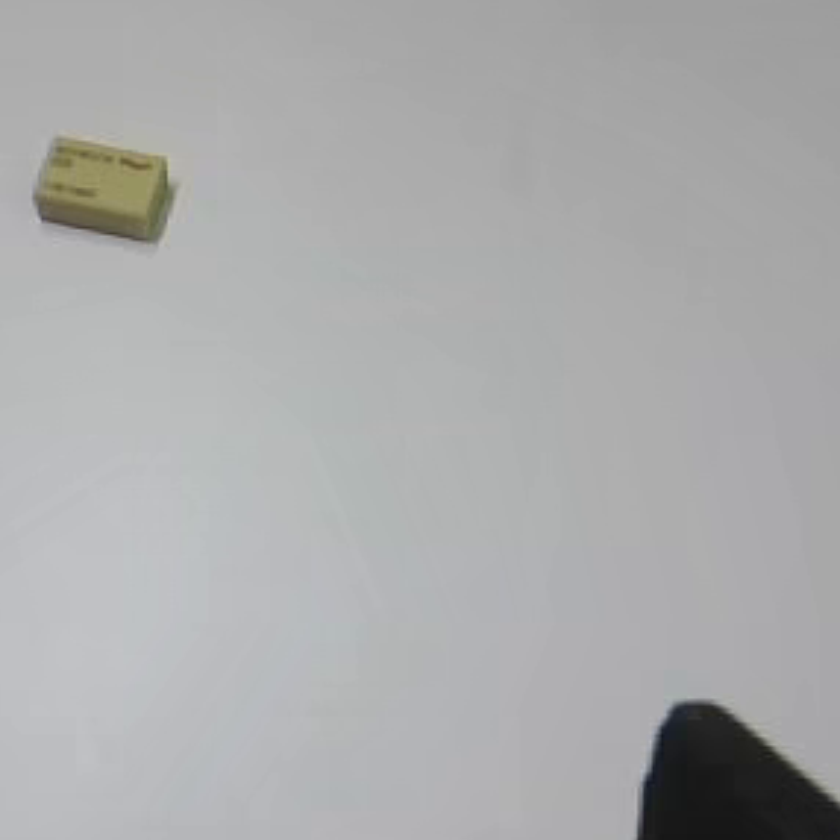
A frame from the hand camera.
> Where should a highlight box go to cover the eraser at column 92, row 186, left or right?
Left.
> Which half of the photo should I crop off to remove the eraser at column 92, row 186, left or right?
Left.
